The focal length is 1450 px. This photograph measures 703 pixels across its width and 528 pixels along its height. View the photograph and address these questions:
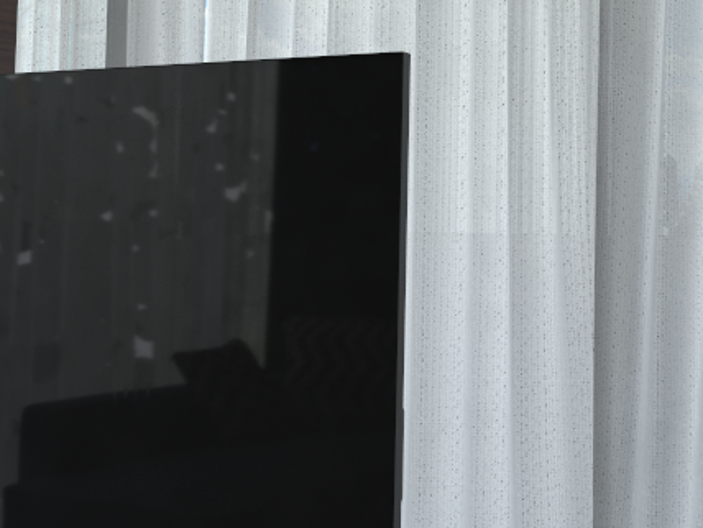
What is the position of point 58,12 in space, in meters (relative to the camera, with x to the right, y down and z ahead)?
(-0.80, -0.69, 4.00)

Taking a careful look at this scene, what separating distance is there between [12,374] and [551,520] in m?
1.44

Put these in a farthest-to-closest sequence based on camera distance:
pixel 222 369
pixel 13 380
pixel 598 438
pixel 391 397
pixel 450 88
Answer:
pixel 450 88 → pixel 598 438 → pixel 13 380 → pixel 222 369 → pixel 391 397

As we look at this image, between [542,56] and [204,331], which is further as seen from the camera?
[542,56]

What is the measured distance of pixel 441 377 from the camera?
10.9 feet

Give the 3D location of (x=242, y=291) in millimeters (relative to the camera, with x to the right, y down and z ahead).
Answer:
(-142, 35, 1930)

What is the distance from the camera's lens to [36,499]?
2.12 m

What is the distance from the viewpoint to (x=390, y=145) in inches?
71.1

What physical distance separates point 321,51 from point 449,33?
38 centimetres

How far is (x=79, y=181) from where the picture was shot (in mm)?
2085

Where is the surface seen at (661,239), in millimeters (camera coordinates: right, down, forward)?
(635, -50, 2944)

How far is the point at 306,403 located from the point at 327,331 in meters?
0.10

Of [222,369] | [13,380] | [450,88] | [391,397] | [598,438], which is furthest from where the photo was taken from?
[450,88]

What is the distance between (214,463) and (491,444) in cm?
140

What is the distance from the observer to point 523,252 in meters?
3.17

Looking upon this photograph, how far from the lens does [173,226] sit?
1993 mm

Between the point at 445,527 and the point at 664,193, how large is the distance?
3.07 ft

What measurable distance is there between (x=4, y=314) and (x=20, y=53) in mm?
2038

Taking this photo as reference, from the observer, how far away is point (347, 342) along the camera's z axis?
1841 mm

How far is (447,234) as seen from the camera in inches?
131

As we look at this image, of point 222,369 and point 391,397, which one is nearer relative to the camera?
point 391,397

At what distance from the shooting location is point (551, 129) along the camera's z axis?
10.5 feet

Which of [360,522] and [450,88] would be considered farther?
[450,88]
